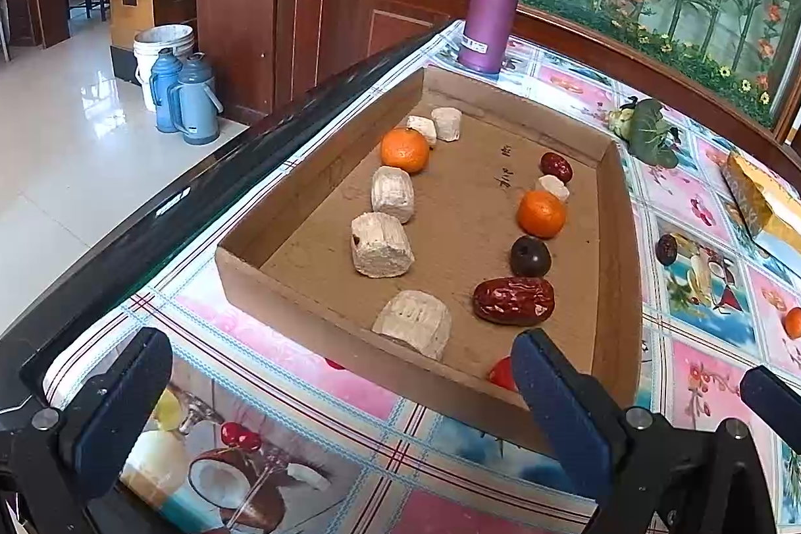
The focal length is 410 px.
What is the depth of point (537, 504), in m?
0.128
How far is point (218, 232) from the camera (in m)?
0.237
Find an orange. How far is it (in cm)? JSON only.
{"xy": [404, 150], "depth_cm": 28.0}
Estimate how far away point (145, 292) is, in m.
0.195
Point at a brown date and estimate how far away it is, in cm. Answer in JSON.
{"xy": [517, 301], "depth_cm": 18.8}
